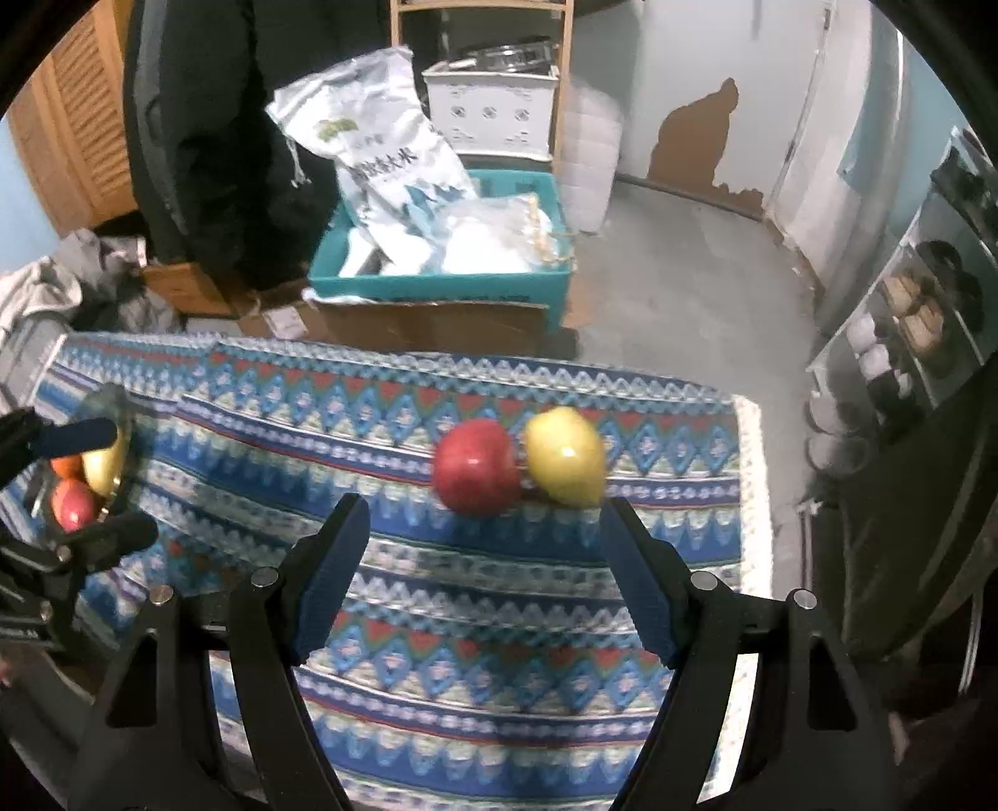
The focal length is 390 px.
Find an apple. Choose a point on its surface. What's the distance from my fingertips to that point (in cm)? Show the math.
Where the fingertips would meet: at (485, 509), depth: about 12.9 cm
Apple: at (476, 474), depth: about 25.1 cm
Forward = object depth - fingertip depth = 25.1 - 12.9 = 12.2 cm
Right of the fingertips: about -0.5 cm
Down from the fingertips: about 1.0 cm
Total distance = sqrt(forward^2 + right^2 + down^2) = sqrt(12.2^2 + (-0.5)^2 + 1.0^2) = 12.3 cm
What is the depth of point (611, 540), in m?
0.102
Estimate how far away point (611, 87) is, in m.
0.649
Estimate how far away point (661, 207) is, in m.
1.185
